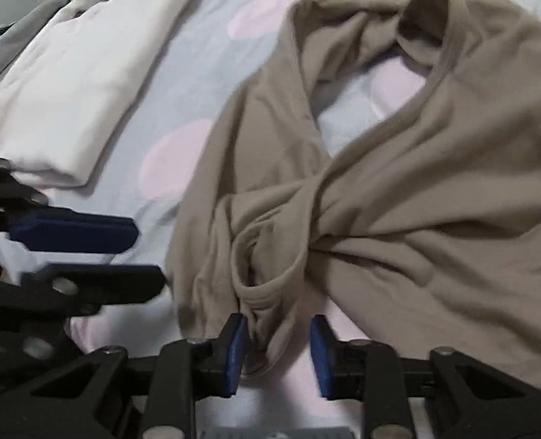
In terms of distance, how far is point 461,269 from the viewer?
0.482 ft

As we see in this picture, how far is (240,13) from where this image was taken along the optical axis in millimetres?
312

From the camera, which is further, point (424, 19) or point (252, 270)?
point (424, 19)

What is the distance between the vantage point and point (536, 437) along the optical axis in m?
0.046

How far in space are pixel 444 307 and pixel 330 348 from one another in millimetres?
79

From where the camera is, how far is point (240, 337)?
112 millimetres

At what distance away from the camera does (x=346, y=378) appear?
86mm

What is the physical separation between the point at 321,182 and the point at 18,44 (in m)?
0.482

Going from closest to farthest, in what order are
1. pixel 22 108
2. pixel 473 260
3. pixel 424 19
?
pixel 473 260 < pixel 424 19 < pixel 22 108

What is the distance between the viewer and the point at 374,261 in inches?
6.72

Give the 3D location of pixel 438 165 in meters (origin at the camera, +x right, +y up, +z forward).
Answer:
(0.073, 0.024, 0.158)

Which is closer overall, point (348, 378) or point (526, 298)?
point (348, 378)

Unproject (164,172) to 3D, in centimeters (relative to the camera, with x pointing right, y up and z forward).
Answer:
(-7.2, 3.2, 25.9)

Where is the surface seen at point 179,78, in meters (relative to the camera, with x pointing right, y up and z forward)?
(-0.075, 0.116, 0.301)

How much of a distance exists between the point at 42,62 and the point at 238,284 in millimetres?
400

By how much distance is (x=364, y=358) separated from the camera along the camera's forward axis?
0.291 feet

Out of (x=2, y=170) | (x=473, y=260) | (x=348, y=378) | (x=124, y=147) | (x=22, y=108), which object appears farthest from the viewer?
(x=22, y=108)

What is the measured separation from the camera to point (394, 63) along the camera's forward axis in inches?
8.61

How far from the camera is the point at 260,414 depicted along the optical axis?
167mm

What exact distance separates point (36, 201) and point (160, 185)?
0.435ft

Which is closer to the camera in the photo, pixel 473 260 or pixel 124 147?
pixel 473 260

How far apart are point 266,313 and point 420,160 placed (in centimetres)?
9.2

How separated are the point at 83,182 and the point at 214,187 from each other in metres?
0.143
